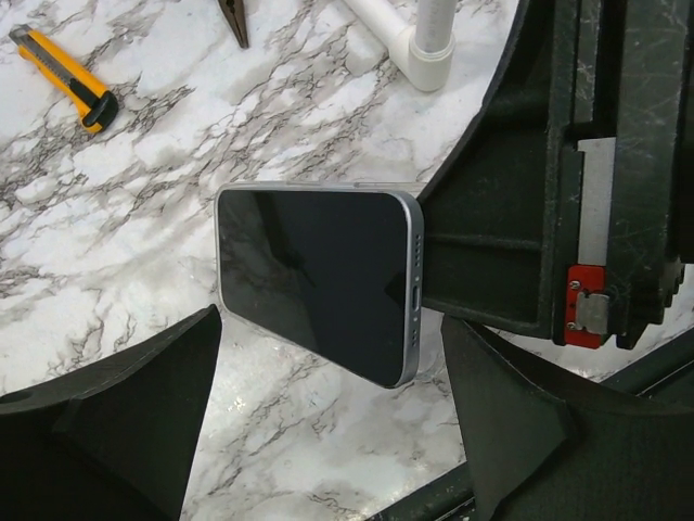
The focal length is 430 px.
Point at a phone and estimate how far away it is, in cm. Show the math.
Position in the image: (315, 277)
Endpoints: (314, 352), (320, 185)
Size in pixels = sqrt((320 - 314)**2 + (352 - 185)**2) = 167 px
Actual size ~ 6.8 cm
Depth = focal length * actual size / size in pixels = 430 * 6.8 / 167 = 17.5 cm
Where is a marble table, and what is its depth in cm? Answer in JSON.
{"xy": [325, 434], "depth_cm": 30.5}
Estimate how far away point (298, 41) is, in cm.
37.7
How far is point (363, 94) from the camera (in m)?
0.359
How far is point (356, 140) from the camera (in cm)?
35.1
